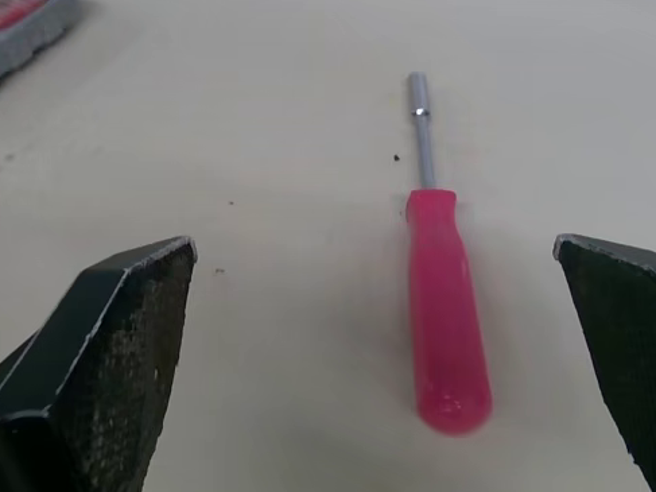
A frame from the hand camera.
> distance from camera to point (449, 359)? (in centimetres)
14.8 centimetres
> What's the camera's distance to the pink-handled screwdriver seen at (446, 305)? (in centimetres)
15.9 centimetres
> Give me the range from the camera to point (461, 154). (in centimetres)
21.5 centimetres
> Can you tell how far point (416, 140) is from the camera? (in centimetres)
22.1 centimetres
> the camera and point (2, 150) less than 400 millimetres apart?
yes
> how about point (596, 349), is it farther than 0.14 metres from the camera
no
